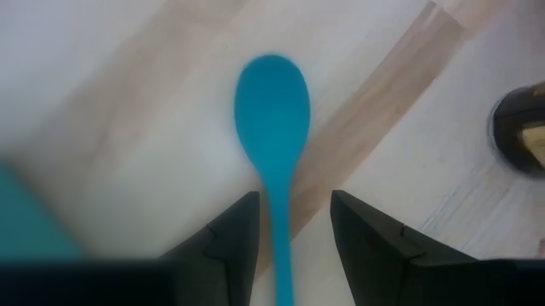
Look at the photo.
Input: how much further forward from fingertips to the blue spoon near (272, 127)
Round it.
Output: About 3 centimetres.
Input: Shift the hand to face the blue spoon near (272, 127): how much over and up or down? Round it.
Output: 1 centimetre to the left, then 2 centimetres up.
